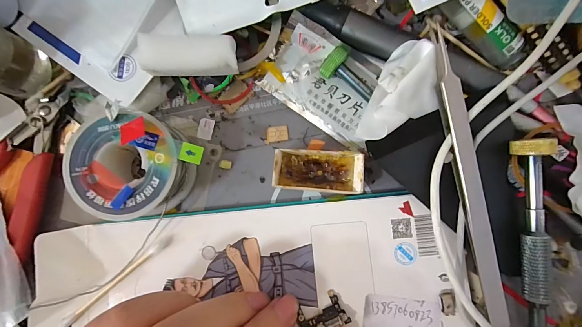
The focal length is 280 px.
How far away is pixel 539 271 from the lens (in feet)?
0.464

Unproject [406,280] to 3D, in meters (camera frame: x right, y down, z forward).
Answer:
(0.061, 0.062, 0.149)

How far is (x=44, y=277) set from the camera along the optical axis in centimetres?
16.1

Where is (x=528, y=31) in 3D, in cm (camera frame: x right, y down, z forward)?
(12.7, -7.0, 15.1)

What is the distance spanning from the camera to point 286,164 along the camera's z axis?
0.157 metres

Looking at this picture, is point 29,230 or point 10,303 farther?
point 29,230

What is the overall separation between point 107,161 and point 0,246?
77 millimetres

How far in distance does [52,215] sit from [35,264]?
28 millimetres

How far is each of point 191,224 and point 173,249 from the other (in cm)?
1.6

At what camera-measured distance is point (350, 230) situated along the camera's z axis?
0.154 metres

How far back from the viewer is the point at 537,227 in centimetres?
14.1

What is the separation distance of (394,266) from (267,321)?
71 millimetres

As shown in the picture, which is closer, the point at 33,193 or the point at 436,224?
the point at 436,224

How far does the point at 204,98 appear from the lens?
17.2 centimetres

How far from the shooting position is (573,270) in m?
0.153

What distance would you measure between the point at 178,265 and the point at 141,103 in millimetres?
92

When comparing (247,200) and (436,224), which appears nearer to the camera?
(436,224)

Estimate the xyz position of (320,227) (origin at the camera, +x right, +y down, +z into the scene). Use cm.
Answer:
(1.6, 3.5, 15.5)

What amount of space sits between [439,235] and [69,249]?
20.1cm

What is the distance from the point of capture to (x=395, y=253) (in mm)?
151

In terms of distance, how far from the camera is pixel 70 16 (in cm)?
15.5
